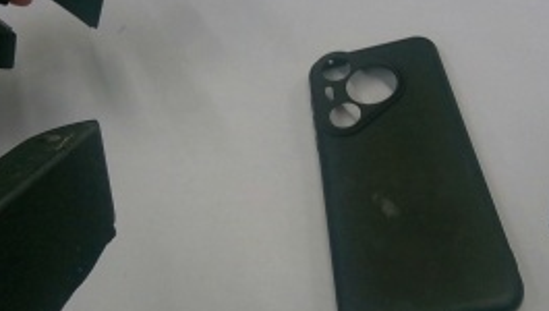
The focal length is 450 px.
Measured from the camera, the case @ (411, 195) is 8.3 inches away.
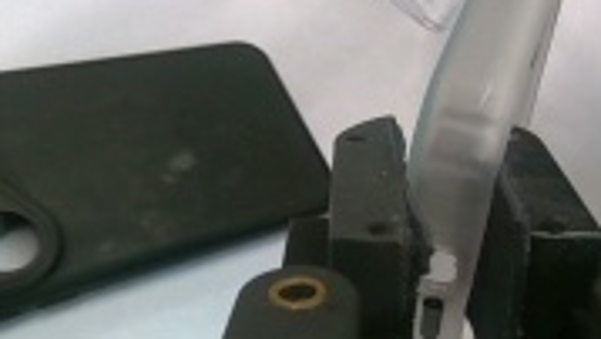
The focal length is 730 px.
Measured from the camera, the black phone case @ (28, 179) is 8.7 inches away.
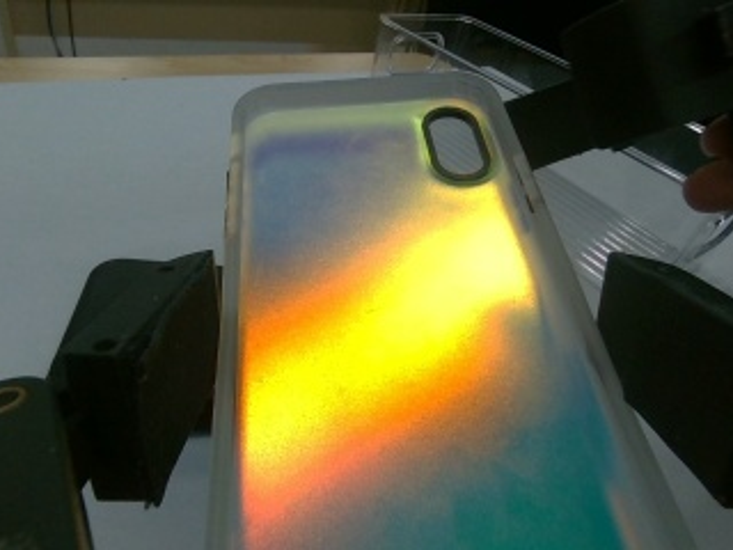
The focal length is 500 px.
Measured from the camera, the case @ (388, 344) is 3.4 inches away.
